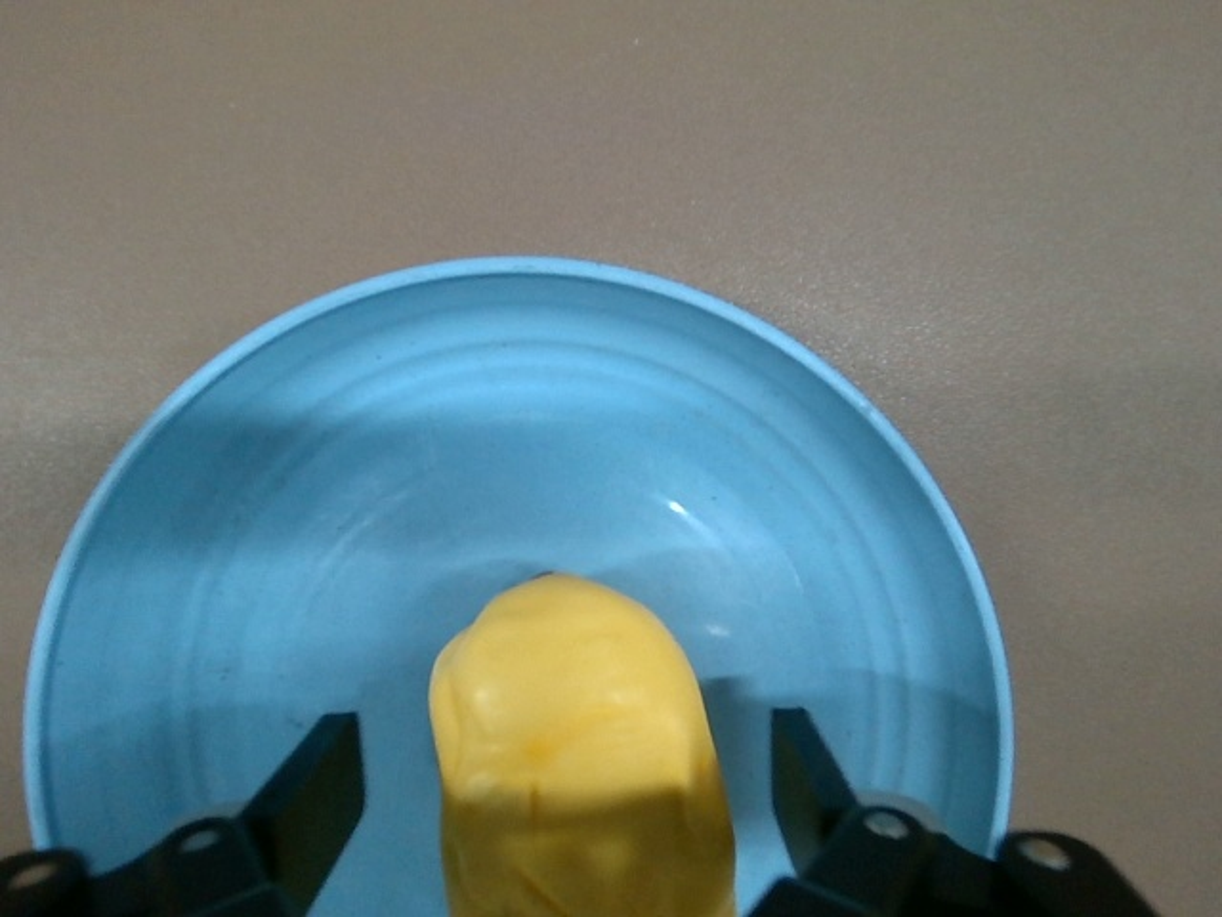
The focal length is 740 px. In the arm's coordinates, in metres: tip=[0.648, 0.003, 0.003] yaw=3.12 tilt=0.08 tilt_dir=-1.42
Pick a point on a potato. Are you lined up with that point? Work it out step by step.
Potato: at (575, 767)
Where the gripper would land: (566, 730)
Gap right in the image ≈ 0.006 m
Gap up in the image ≈ 0.014 m (measured in the arm's xy plane; from this camera angle, the point appears below the landing spot)
Image right, in the arm's axes = (cos(yaw), sin(yaw)) = (cos(3.12), sin(3.12)) = (-1.000, 0.022)
Image up, in the arm's axes = (-sin(yaw), cos(yaw)) = (-0.022, -1.000)
Move = gap right · image right + gap up · image up = 0.006 · (-1.000, 0.022) + 0.014 · (-0.022, -1.000) = (-0.006, -0.014) m
Goal = tip + move = (0.648, 0.003) + (-0.006, -0.014) = (0.642, -0.011) m
Length of the move = √((-0.006)² + (-0.014)²) = 0.015 m
Lined up (within 0.02 m)? 0.015 < 0.02, so yes
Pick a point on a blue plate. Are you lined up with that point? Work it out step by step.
Blue plate: at (287, 556)
Where the gripper would land: (566, 730)
Gap right in the image ≈ -0.060 m
Gap up in the image ≈ 0.040 m
Image right, in the arm's axes = (cos(yaw), sin(yaw)) = (cos(3.12), sin(3.12)) = (-1.000, 0.022)
Image up, in the arm's axes = (-sin(yaw), cos(yaw)) = (-0.022, -1.000)
Move = gap right · image right + gap up · image up = -0.060 · (-1.000, 0.022) + 0.040 · (-0.022, -1.000) = (0.059, -0.041) m
Goal = tip + move = (0.648, 0.003) + (0.059, -0.041) = (0.707, -0.038) m
Length of the move = √(0.059² + (-0.041)²) = 0.072 m
Lined up (within 0.02 m)? 0.072 ≥ 0.02, so no
